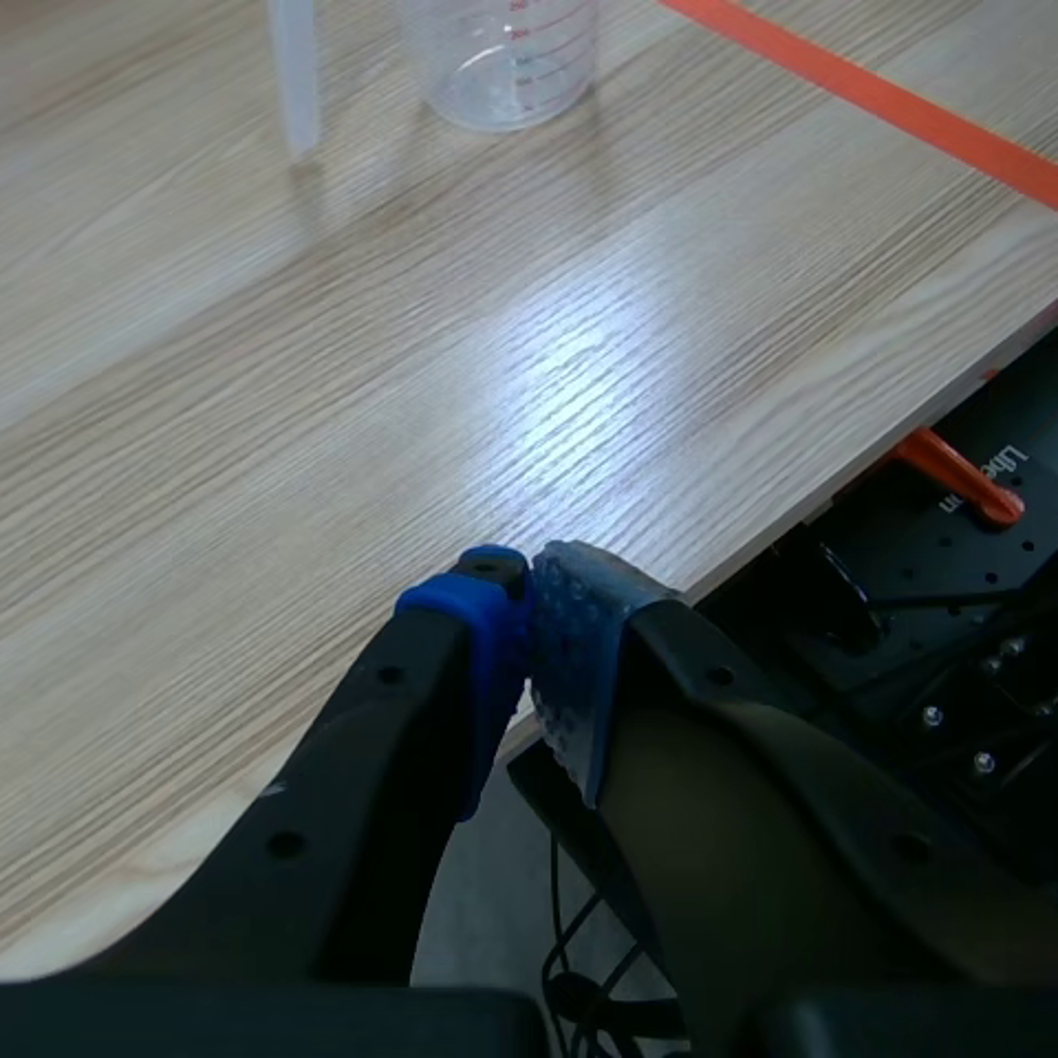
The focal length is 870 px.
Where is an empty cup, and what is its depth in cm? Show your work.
Position in the image: (510, 49)
Edges: (419, 67), (594, 67)
Size in pixels = 594 − 419 = 175 px
Actual size ≈ 7.1 cm
Distance = focal length × actual size ÷ size in pixels = 870 × 7.1 ÷ 175 = 35.3 cm
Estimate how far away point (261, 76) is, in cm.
40.1
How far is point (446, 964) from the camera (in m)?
0.892
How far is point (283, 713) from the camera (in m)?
0.247
